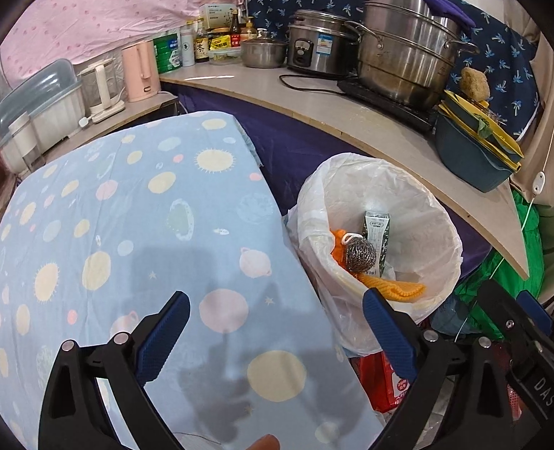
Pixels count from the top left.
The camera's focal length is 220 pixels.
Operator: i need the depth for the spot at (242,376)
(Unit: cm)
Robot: 16.3
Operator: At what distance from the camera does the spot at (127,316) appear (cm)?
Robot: 17.8
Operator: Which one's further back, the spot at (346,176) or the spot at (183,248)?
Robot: spot at (346,176)
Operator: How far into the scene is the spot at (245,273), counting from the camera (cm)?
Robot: 23.1
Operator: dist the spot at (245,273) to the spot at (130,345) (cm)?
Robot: 17.2
